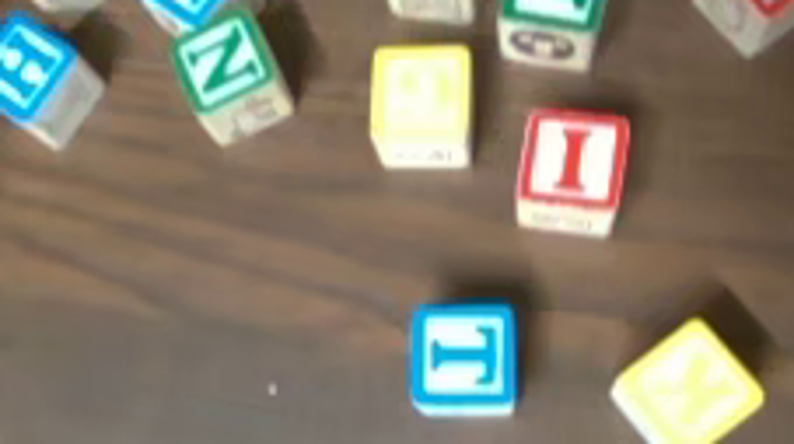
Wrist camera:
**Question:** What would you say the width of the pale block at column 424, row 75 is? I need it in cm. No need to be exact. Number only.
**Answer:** 3

